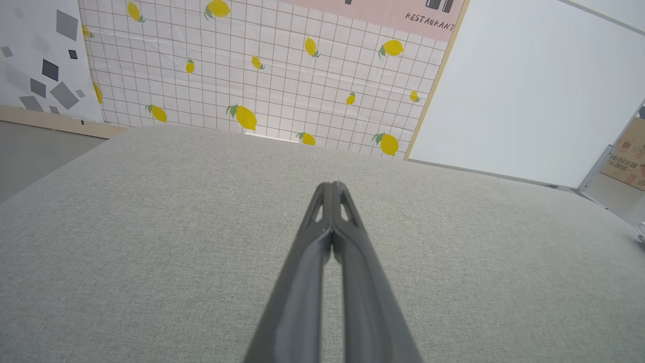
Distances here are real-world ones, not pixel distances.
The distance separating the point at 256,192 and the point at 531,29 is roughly 1.257 metres.
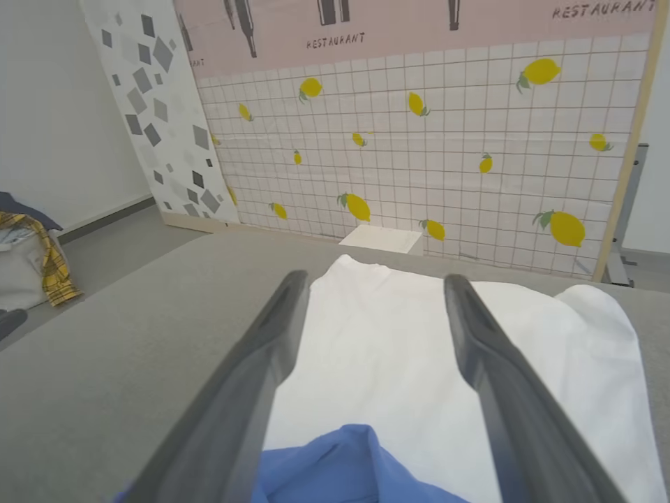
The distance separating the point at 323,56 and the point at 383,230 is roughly 0.510 metres.
